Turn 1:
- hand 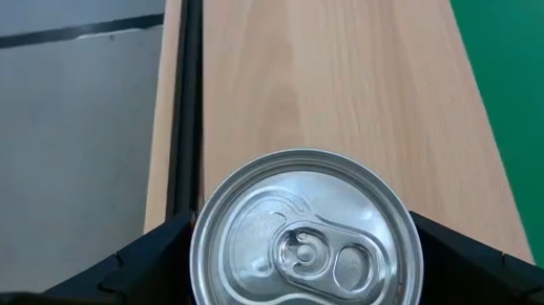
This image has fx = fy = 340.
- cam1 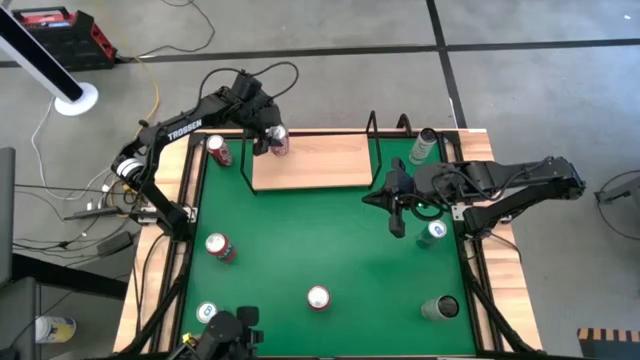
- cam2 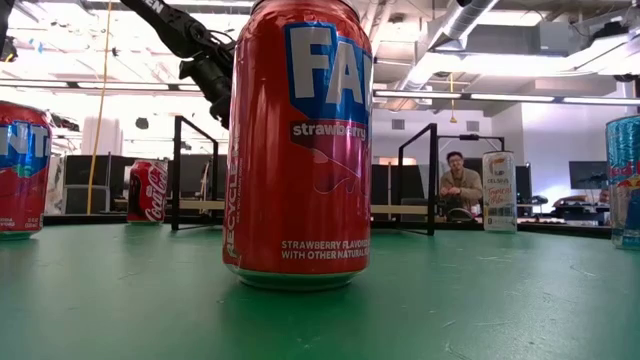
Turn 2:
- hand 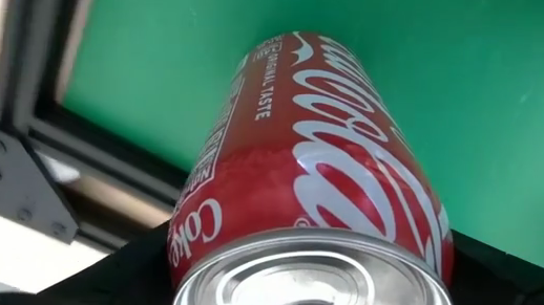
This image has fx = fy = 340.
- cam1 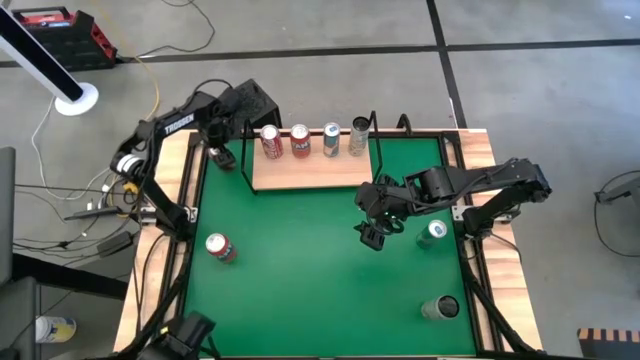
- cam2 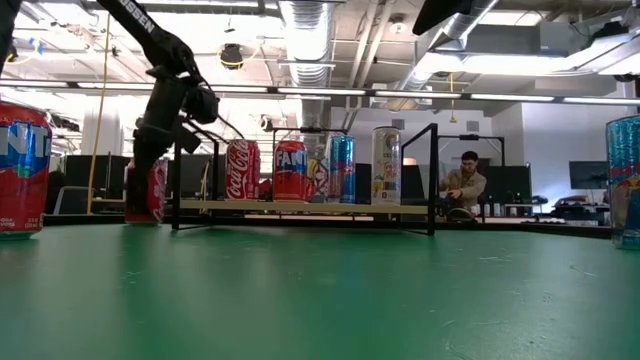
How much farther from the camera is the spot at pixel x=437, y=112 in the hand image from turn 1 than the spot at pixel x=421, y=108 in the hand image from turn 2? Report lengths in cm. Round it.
5 cm
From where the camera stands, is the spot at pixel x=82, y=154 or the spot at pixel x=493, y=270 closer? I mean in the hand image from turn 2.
the spot at pixel x=493, y=270
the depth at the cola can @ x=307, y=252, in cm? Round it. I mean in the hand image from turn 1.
9 cm
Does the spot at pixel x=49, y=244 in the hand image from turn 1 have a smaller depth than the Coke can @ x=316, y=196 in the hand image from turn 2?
nope
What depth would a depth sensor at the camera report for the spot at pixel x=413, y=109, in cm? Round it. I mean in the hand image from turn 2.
18 cm
